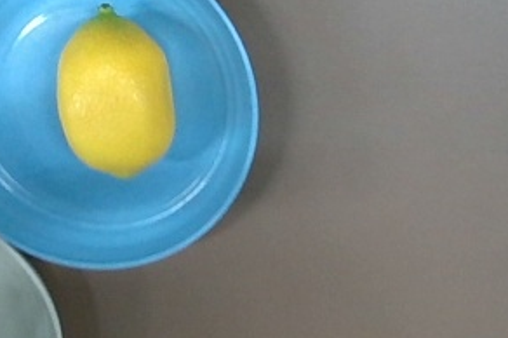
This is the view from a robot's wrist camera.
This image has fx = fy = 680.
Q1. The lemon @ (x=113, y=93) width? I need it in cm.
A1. Roughly 5.8 centimeters.

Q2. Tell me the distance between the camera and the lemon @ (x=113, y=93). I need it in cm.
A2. Depth: 34.2 centimeters.

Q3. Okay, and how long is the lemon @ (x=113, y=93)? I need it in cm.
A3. About 8.6 centimeters, I think.

